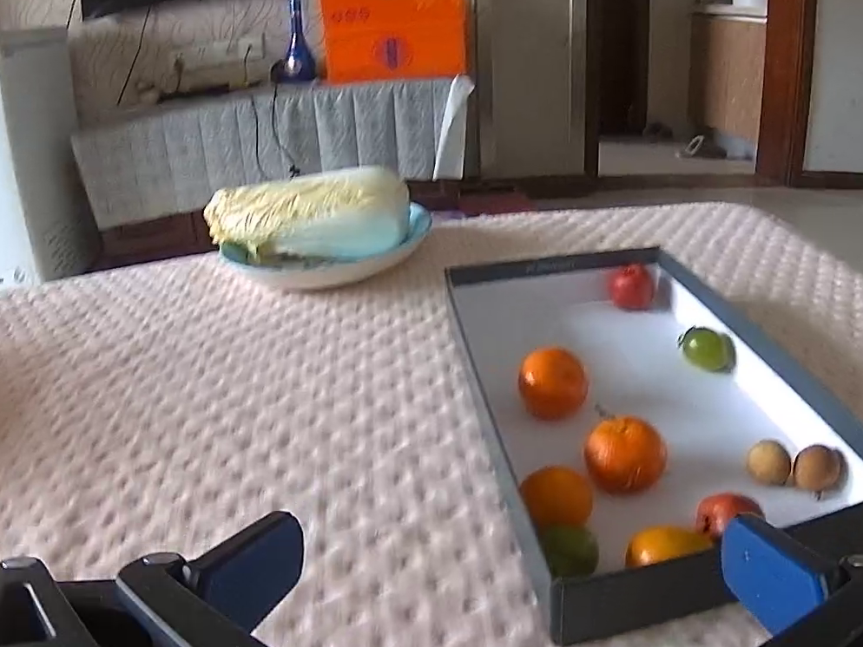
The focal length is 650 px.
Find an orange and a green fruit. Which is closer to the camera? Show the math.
Orange: pixel (551, 374), depth ≈ 35.1 cm
Green fruit: pixel (570, 550), depth ≈ 26.1 cm
Depths: 26.1 < 35.1
Closer to the camera: green fruit
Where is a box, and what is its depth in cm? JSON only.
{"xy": [392, 9], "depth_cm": 157.1}
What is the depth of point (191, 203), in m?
1.718
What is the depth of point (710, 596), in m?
0.241
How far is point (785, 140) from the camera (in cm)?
253.5
